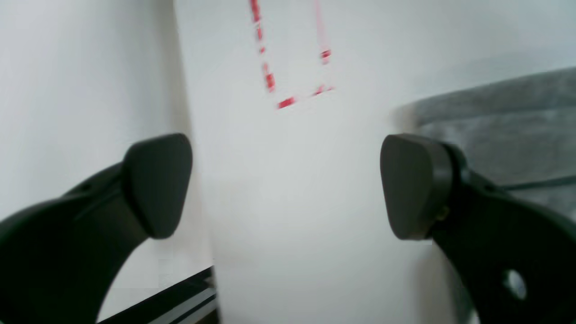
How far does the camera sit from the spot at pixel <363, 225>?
About 0.251 m.
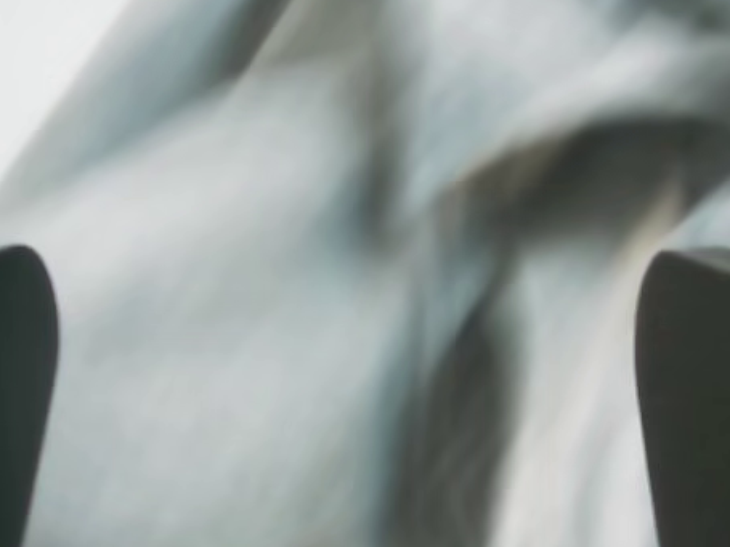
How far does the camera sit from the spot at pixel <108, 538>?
About 0.186 m.
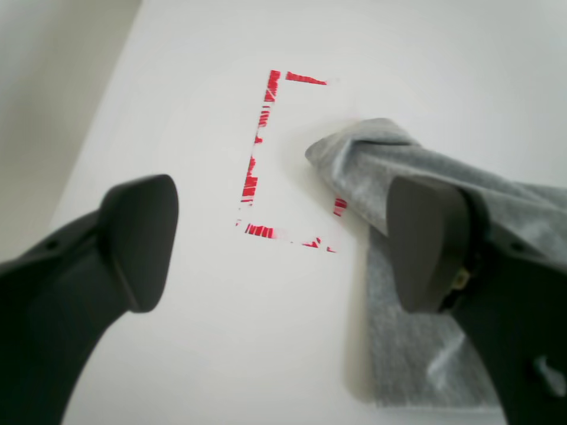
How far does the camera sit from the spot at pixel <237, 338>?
About 0.221 m.
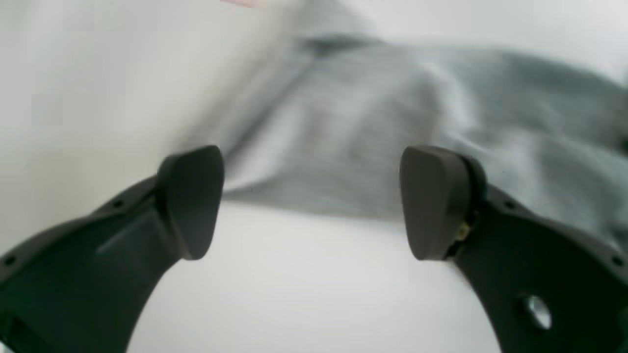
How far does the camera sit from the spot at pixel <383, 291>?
About 0.206 m.
